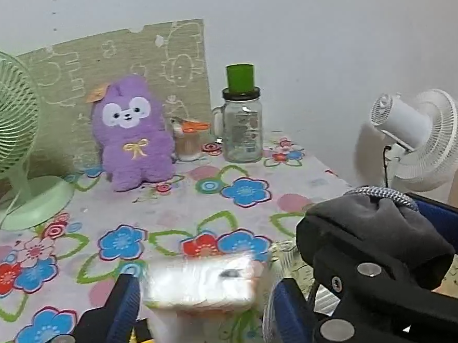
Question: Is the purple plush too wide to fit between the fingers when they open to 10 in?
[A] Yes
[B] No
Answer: B

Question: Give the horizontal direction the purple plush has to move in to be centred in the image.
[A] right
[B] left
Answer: A

